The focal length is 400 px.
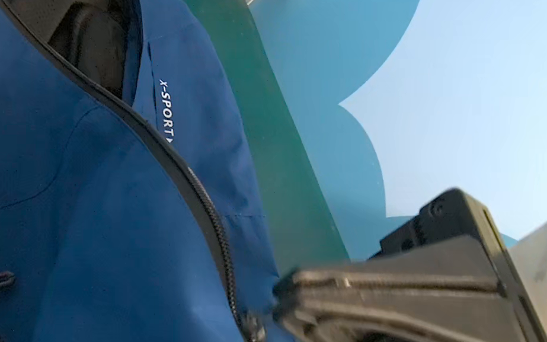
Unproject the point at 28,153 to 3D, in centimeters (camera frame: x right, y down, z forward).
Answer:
(-16.0, -0.8, 26.7)

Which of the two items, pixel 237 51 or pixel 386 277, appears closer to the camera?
pixel 386 277

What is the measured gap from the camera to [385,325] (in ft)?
0.391

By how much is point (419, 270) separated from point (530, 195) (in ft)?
1.965

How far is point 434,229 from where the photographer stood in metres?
0.175

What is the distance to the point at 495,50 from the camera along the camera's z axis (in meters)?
0.632

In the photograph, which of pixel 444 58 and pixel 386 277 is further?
pixel 444 58

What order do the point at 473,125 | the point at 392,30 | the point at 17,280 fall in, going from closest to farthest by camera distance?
the point at 17,280 < the point at 473,125 < the point at 392,30

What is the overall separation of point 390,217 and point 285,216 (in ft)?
0.784

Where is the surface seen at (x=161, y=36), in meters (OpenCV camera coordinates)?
(-0.104, -0.110, 0.401)

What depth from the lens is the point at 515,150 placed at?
0.624 metres

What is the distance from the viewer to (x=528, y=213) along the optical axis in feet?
2.032

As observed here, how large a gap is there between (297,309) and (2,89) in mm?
249

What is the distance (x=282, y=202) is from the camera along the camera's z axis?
588mm

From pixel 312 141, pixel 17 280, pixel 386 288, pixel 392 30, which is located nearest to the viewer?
pixel 386 288

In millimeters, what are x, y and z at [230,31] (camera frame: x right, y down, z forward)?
(-68, -193, 677)

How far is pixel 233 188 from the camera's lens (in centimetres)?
38.5

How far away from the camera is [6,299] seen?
0.737 ft

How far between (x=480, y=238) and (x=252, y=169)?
28.4 centimetres

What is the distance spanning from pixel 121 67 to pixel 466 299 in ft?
1.112

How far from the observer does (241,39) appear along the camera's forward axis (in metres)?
0.703

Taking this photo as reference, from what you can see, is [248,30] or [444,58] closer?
[444,58]

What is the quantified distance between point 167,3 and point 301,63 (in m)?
0.384
